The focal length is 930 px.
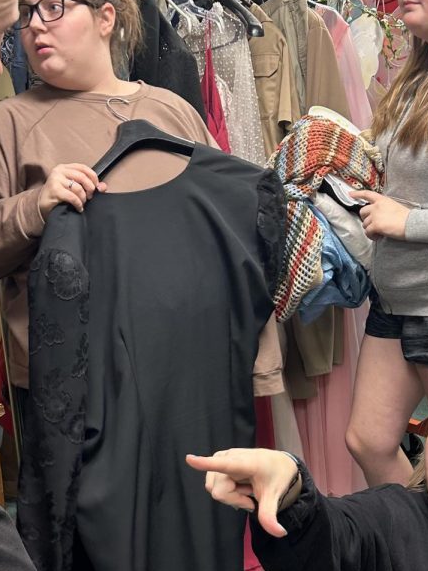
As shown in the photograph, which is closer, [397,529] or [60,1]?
[397,529]

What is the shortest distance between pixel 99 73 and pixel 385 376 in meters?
0.84

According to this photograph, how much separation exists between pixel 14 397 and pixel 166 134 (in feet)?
3.22

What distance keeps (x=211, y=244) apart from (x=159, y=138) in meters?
0.22

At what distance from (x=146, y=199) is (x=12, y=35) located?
0.87 metres

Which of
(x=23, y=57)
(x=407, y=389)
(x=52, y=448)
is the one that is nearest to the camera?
(x=52, y=448)

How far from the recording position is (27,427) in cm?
165

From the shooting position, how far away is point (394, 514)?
1.35 meters

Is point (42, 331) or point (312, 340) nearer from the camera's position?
point (42, 331)

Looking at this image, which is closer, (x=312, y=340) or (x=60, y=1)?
(x=60, y=1)

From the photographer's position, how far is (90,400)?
1648mm

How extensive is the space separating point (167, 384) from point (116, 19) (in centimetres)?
77

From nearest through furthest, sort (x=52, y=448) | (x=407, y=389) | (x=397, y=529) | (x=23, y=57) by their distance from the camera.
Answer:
(x=397, y=529)
(x=52, y=448)
(x=407, y=389)
(x=23, y=57)

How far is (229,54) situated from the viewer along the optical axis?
263 cm

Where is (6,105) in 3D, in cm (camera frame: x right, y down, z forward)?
(-41, -35, 184)

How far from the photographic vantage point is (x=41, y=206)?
1639 millimetres

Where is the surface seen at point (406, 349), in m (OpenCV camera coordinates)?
(0.38, 0.13, 1.85)

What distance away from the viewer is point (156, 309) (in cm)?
170

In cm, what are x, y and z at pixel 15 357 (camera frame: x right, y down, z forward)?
(-40, 14, 184)

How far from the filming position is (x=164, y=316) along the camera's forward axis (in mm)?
1708

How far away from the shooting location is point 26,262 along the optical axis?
1.76 m

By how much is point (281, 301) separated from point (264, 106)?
93cm

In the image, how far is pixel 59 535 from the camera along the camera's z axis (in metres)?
1.61
